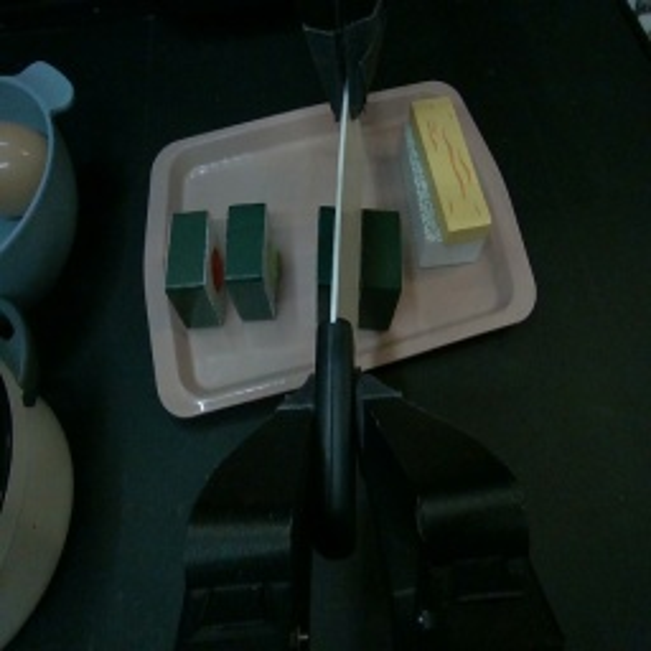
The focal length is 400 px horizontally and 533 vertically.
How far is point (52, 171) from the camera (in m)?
0.257
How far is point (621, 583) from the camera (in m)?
0.222
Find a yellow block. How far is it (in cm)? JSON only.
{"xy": [464, 214], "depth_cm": 26.0}
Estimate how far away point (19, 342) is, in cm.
22.1
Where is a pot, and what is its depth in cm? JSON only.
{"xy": [34, 459], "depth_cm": 20.3}
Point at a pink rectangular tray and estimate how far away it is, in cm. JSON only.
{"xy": [288, 164], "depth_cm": 32.1}
